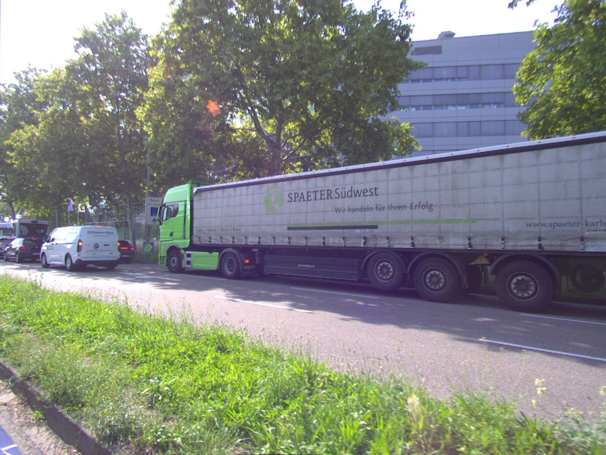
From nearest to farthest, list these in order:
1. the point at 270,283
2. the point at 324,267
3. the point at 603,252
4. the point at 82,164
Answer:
the point at 603,252 < the point at 324,267 < the point at 270,283 < the point at 82,164

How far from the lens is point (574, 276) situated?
25.1 ft

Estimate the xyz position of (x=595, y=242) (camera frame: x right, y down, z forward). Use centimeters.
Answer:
(545, 28, 746)

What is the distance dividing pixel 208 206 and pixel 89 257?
5.75 m

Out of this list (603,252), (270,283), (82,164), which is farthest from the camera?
(82,164)

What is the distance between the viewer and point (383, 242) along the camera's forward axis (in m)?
10.00

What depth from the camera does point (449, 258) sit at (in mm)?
9532

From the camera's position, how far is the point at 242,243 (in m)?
13.2

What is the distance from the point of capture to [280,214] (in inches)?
480

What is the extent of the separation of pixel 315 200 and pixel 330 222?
833 mm

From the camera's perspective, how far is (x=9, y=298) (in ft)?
22.4

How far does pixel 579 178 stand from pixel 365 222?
181 inches

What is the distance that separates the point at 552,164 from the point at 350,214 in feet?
15.3

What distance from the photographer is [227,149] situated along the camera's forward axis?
20.1 meters

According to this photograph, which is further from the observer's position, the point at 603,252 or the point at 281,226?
the point at 281,226

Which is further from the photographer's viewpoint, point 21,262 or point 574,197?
point 21,262

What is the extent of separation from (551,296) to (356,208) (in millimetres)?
4741

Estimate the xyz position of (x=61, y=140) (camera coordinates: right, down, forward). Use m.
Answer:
(-15.81, -5.50, 23.75)

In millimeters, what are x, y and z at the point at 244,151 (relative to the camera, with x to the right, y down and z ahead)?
(-3062, -3855, 19476)

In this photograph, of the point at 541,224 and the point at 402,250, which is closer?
the point at 541,224

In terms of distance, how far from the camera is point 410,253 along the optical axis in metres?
10.0

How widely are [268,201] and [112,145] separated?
20.1 m

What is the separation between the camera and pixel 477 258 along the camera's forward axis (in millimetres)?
9154
